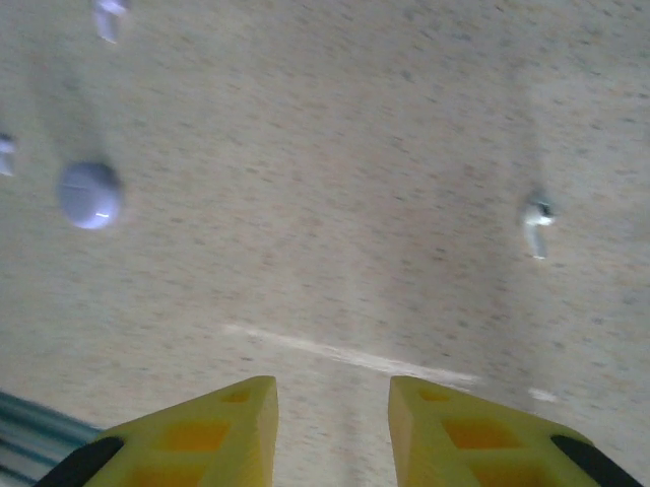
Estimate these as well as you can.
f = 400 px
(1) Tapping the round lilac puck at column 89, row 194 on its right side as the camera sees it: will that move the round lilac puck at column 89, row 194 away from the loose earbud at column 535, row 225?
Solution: yes
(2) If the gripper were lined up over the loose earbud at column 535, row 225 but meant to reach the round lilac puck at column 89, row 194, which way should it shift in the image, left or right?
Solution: left
